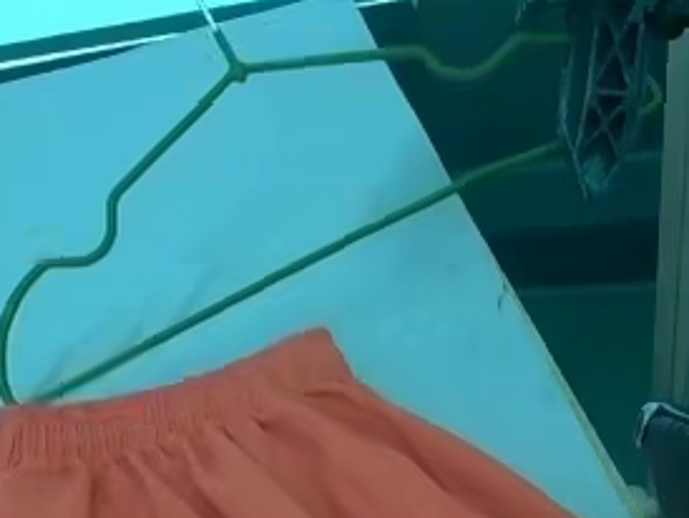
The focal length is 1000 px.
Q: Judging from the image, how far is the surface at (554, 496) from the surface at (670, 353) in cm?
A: about 57.5 cm
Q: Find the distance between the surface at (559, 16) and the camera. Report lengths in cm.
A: about 41.6 cm
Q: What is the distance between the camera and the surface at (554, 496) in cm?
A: about 32.7 cm
